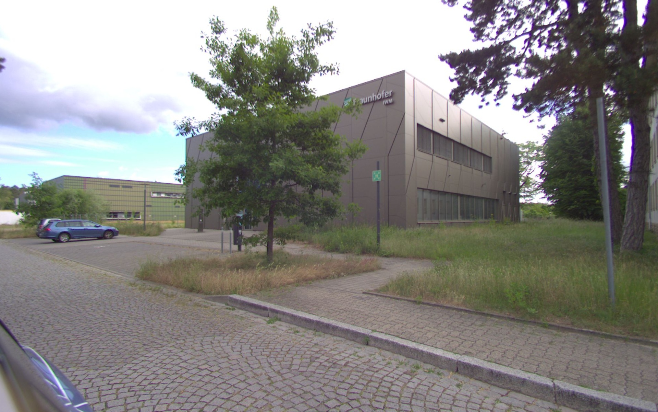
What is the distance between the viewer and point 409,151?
2100 centimetres

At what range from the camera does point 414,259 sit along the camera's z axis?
11.9 m

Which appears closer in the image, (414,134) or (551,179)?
(414,134)

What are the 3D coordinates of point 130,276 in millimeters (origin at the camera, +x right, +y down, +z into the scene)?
(-5553, 2008, 9835)

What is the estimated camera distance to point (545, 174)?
47.5 m

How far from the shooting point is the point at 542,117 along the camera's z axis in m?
9.68

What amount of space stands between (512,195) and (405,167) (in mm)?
26051

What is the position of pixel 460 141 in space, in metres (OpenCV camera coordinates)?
(11.03, -4.94, 27.60)

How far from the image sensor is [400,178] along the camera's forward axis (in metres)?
20.7

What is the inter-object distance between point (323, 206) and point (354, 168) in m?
1.45

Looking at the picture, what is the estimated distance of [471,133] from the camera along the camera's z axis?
2970 cm

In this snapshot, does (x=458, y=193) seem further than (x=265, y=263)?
Yes

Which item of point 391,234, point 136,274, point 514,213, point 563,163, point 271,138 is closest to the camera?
point 271,138

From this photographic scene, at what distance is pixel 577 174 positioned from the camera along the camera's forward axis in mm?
40604

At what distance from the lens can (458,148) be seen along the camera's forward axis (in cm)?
2777

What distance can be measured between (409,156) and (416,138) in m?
1.67

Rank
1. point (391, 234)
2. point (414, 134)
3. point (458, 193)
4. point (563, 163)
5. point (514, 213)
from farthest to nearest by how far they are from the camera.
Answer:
point (563, 163)
point (514, 213)
point (458, 193)
point (414, 134)
point (391, 234)

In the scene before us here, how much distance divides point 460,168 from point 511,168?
16677 millimetres

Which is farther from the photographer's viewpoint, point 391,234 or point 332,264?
point 391,234

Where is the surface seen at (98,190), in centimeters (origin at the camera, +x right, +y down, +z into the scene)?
(-5183, -327, 7879)

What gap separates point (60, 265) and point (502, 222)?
34.8 m

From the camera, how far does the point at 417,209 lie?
21287 mm

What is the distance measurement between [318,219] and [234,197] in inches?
93.6
